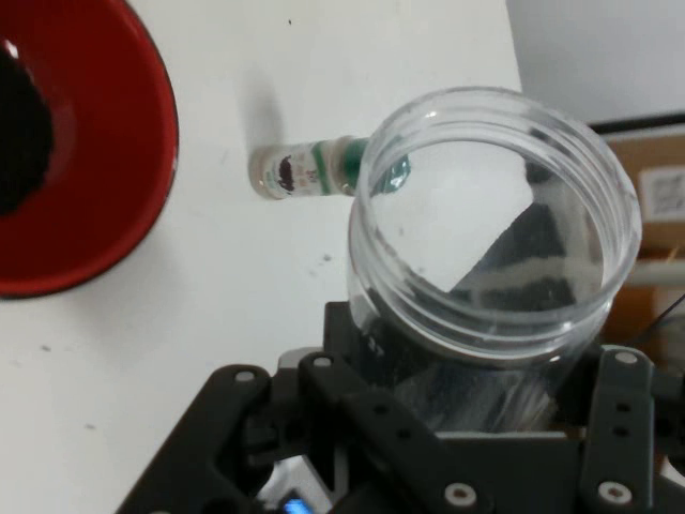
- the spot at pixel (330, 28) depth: 50.3 cm
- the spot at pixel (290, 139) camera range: 46.8 cm
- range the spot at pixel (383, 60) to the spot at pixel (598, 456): 49.4 cm
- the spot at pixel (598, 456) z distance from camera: 10.4 cm
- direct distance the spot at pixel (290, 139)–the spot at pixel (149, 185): 17.1 cm
